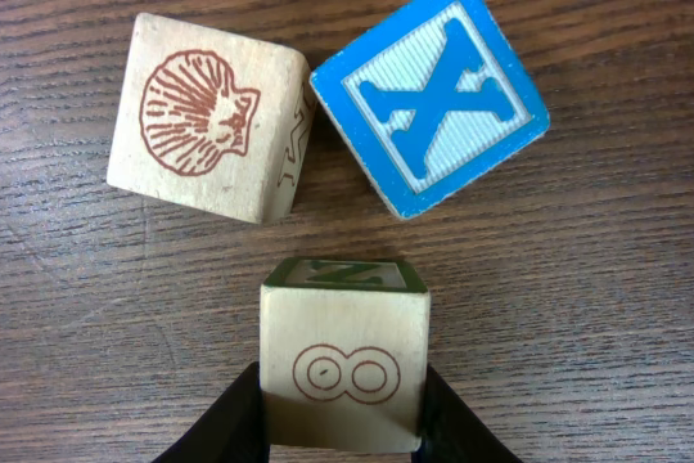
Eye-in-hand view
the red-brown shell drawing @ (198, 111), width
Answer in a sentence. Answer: The estimated width of the red-brown shell drawing @ (198, 111) is 1.9 centimetres.
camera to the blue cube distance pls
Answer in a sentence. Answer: The image puts the blue cube at a depth of 6.7 centimetres.
